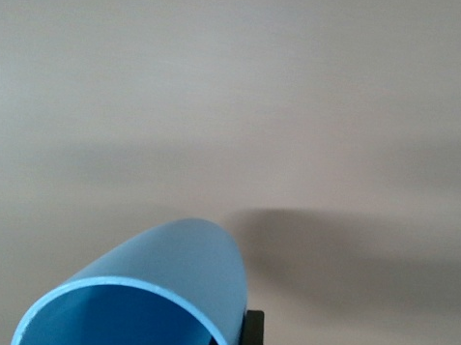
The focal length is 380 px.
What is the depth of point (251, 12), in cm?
22.6
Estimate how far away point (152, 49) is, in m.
0.248
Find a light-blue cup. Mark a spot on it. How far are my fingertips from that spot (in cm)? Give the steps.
Where the fingertips would meet: pixel (243, 333), depth ≈ 16.4 cm
Light-blue cup: pixel (165, 292), depth ≈ 11.0 cm
Ahead = object depth - fingertip depth = 11.0 - 16.4 = -5.4 cm
Right of the fingertips ≈ -1.9 cm
Down from the fingertips ≈ -3.2 cm
Total distance = sqrt(ahead^2 + right^2 + down^2) = sqrt((-5.4)^2 + (-1.9)^2 + (-3.2)^2) = 6.6 cm
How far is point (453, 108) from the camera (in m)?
0.211
